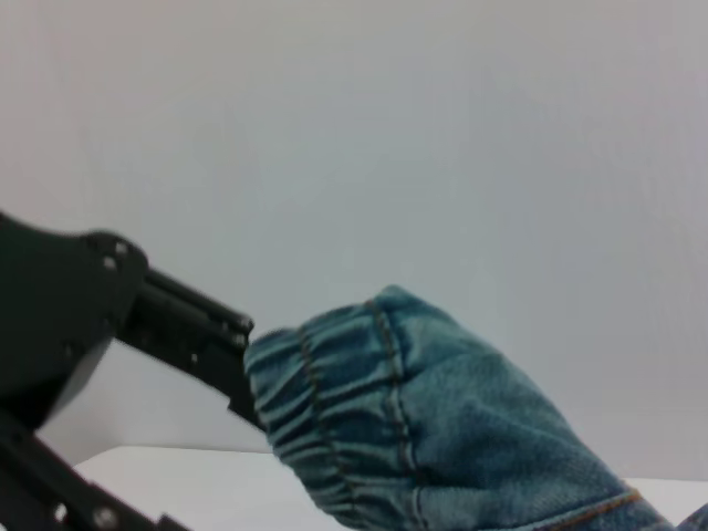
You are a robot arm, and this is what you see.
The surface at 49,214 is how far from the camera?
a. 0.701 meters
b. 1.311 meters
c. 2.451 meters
a
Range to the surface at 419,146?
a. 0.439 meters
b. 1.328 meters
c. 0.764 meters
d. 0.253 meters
a
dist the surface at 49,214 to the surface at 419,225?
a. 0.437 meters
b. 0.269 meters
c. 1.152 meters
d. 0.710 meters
a
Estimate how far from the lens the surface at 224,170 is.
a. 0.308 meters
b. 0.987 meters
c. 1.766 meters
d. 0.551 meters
d
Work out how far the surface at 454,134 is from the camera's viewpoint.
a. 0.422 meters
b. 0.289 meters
a
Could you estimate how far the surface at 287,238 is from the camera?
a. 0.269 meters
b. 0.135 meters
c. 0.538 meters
c
